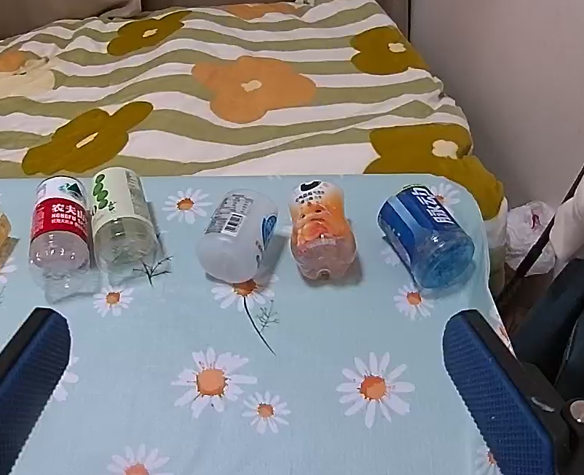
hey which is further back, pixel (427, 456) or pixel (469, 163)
pixel (469, 163)
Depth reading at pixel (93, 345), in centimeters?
37.9 cm
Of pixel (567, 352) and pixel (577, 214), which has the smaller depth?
pixel (577, 214)
